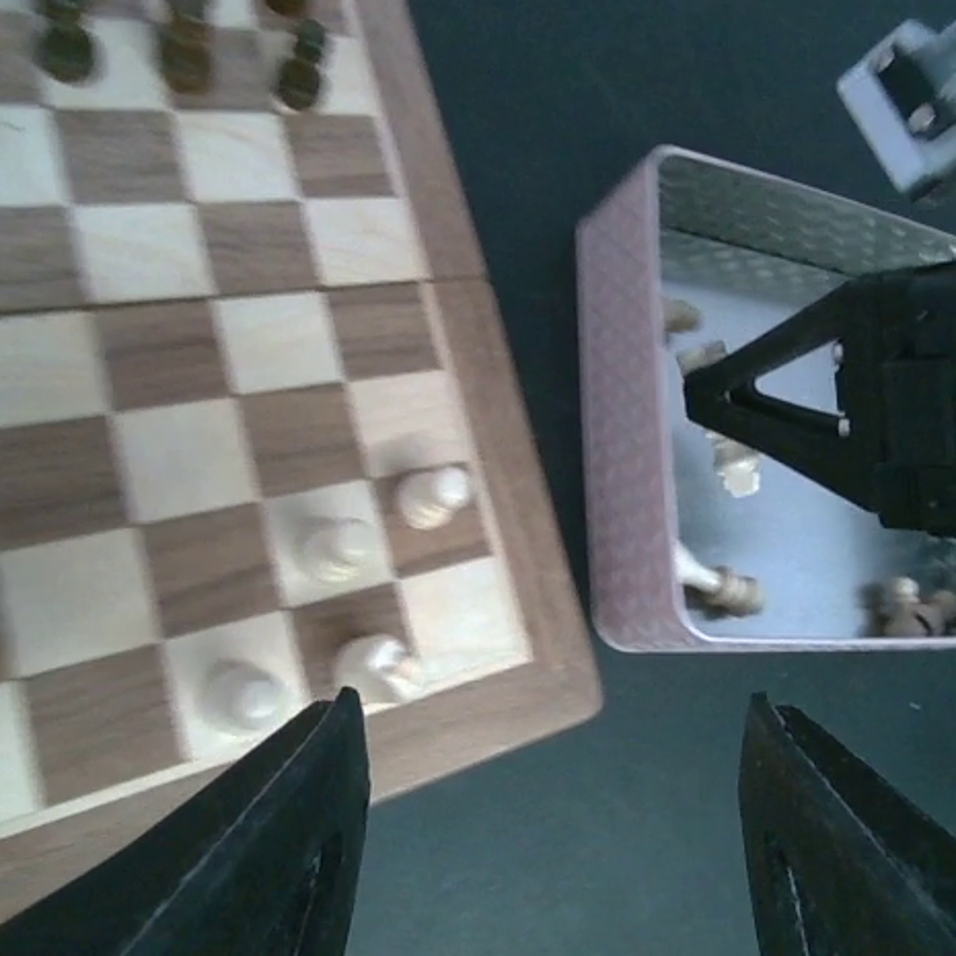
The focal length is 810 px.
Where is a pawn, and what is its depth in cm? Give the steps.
Location: (299, 72)
Opposite edges: (293, 110), (311, 21)
Size in pixels = sqrt((311 - 293)^2 + (110 - 21)^2) = 91 px
Actual size: about 2.7 cm
Distance from the camera = focal length * actual size / size in pixels = 810 * 2.7 / 91 = 24.0 cm
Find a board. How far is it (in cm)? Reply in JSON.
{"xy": [190, 319], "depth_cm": 21.8}
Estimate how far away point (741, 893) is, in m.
0.278
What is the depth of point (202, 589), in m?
0.204
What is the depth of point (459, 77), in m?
0.309
